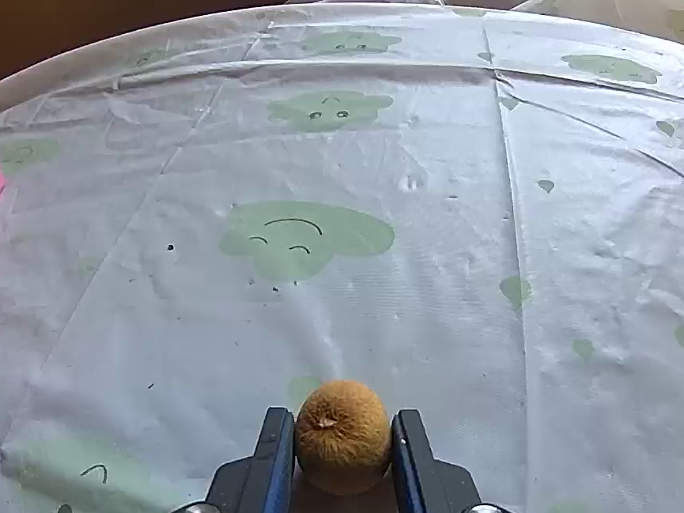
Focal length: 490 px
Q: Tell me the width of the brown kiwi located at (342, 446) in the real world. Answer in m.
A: Somewhere near 0.022 m.
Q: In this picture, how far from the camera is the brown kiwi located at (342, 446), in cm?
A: 10.6 cm or so.
